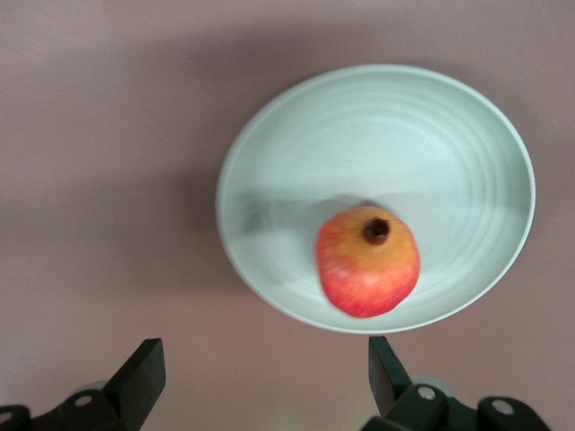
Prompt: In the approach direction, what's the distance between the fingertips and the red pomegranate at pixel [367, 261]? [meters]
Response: The red pomegranate at pixel [367, 261]: 0.07 meters.

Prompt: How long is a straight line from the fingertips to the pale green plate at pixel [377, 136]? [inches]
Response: Estimated at 6 inches.

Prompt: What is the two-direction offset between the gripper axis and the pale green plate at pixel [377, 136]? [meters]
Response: It's 0.07 meters to the right and 0.11 meters up.

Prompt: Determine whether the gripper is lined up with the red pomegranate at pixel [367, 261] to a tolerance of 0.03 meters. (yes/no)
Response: No

